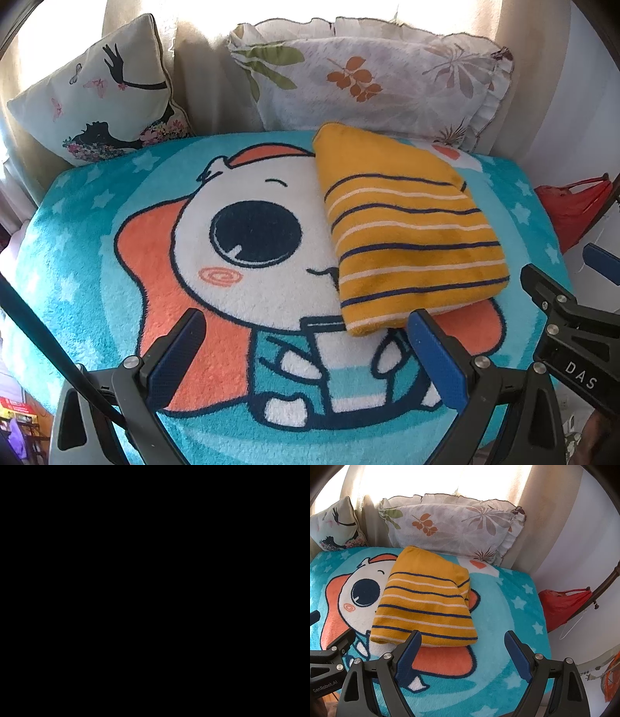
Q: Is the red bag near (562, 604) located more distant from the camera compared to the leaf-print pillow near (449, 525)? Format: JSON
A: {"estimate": true}
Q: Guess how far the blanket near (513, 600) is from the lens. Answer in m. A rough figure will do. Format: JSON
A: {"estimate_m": 0.37}
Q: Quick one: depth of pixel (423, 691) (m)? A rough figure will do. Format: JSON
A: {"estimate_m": 0.17}
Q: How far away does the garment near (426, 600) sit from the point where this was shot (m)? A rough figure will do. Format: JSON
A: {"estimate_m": 0.23}
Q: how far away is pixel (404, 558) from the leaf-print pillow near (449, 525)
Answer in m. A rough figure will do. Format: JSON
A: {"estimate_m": 0.16}
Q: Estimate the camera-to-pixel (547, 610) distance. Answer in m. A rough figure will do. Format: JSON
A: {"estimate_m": 0.51}
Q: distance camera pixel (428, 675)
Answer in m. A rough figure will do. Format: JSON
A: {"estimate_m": 0.20}
